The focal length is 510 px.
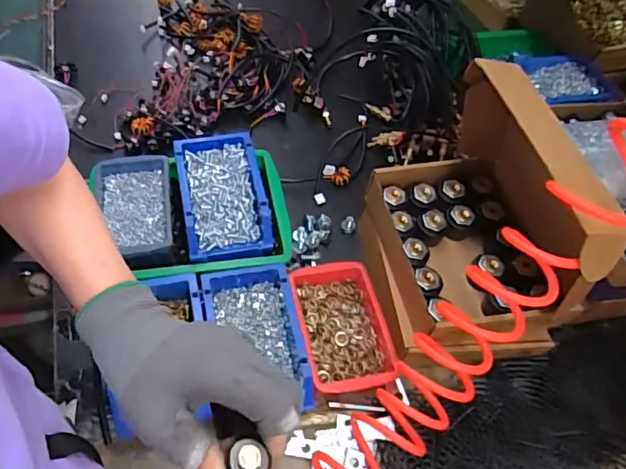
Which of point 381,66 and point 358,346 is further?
point 381,66

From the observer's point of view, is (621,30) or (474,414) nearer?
(474,414)

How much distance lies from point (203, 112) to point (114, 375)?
562 mm

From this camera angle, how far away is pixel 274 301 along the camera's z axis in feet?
1.998

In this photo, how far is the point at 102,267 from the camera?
0.327 metres

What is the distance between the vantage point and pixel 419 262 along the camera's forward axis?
0.621m

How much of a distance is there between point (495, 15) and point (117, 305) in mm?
953

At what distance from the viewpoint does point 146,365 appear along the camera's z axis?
288mm

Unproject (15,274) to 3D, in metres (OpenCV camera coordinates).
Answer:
(-0.599, 0.080, 0.975)

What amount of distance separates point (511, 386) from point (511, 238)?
8.65 inches

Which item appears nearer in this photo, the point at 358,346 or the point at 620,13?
the point at 358,346

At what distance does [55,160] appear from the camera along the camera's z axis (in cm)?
30.7

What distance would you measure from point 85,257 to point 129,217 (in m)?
0.306

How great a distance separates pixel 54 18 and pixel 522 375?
95.9cm

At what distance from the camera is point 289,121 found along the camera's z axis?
0.822 m

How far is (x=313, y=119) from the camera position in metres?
0.826

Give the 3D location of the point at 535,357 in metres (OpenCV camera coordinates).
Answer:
(0.257, 0.142, 0.648)

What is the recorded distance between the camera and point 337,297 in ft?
2.112

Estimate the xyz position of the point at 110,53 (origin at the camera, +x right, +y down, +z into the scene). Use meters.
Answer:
(-0.379, -0.339, 0.896)

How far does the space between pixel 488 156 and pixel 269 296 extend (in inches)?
13.27

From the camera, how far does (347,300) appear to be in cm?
64.3
